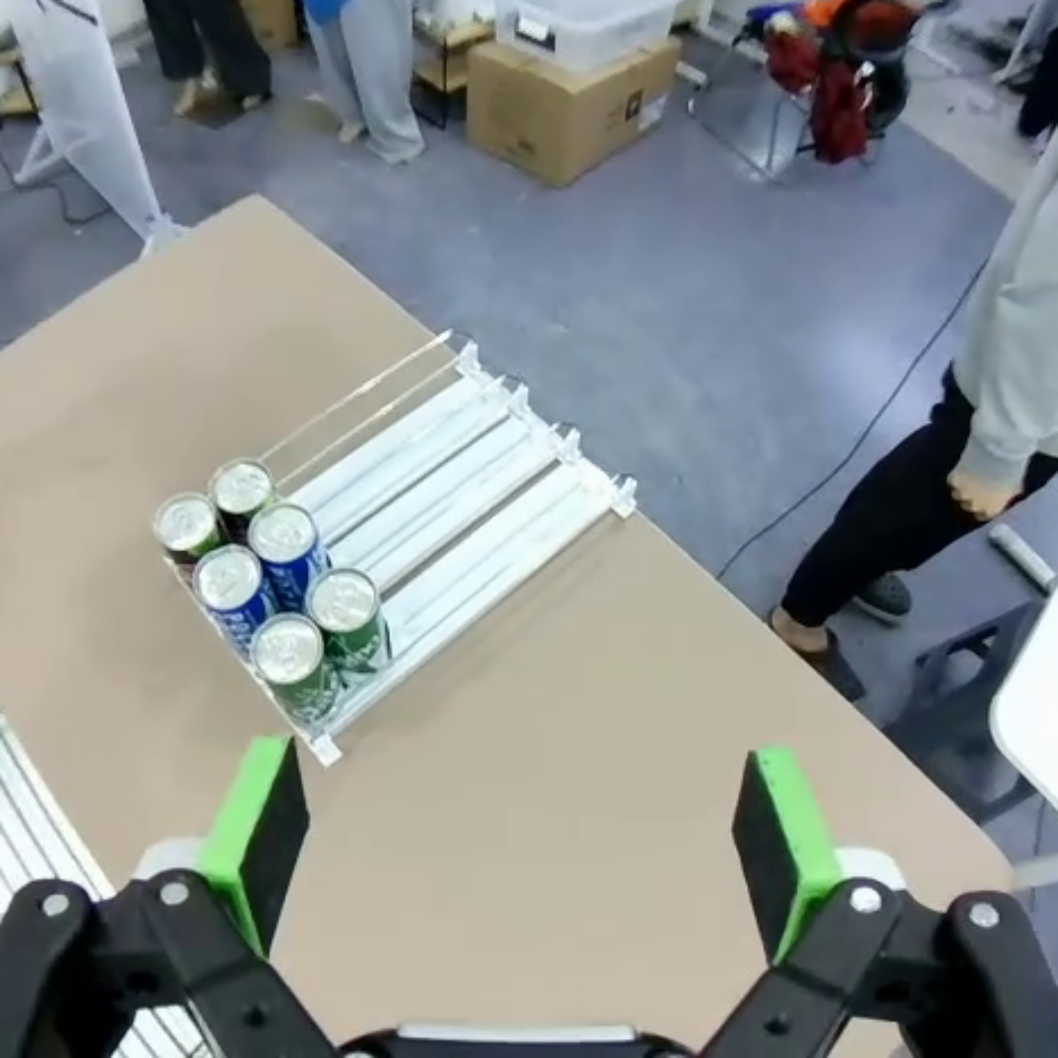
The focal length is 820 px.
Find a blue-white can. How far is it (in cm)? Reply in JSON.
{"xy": [284, 535], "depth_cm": 59.9}
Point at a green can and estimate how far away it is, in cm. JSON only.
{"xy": [343, 603], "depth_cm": 57.5}
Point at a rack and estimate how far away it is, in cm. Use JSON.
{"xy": [465, 492], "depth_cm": 78.2}
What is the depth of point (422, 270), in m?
2.124
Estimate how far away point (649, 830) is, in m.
0.645
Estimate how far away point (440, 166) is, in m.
2.346
